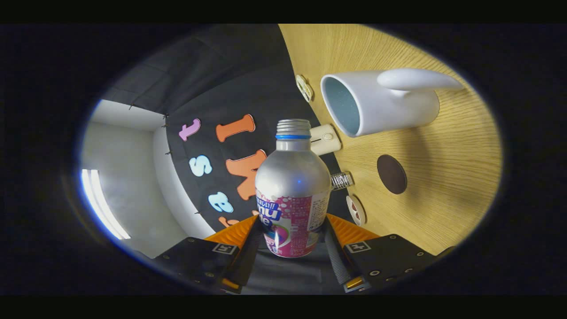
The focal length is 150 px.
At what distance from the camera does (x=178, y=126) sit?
0.90 m

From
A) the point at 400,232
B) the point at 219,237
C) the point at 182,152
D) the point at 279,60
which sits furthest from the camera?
the point at 182,152

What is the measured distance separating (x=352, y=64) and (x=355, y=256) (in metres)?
0.35

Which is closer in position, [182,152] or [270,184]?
[270,184]

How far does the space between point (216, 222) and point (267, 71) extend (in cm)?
138.9

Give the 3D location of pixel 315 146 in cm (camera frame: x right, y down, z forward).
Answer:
(10.4, -8.1, 53.0)

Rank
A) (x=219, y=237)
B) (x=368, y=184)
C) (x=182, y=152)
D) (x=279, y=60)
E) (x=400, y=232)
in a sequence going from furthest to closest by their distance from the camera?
(x=182, y=152), (x=279, y=60), (x=368, y=184), (x=400, y=232), (x=219, y=237)

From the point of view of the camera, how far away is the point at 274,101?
81.4cm

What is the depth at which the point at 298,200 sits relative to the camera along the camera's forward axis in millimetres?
100

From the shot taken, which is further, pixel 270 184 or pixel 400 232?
pixel 400 232

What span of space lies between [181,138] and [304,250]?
122.6 cm

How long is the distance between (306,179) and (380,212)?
0.41 meters

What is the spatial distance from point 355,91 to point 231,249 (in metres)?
0.17

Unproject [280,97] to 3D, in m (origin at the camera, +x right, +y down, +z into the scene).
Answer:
(-0.041, -0.479, 0.806)

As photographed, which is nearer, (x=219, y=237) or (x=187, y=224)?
(x=219, y=237)

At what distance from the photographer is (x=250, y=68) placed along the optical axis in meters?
0.73

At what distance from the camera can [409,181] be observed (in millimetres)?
203

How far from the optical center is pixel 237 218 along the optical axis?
1015 mm

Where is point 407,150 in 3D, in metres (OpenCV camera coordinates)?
(0.206, -0.029, 0.185)

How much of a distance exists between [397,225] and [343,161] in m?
0.37

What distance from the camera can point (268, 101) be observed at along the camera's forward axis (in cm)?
81.7

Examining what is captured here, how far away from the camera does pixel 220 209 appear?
101.6 cm

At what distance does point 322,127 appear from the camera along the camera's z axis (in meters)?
0.52
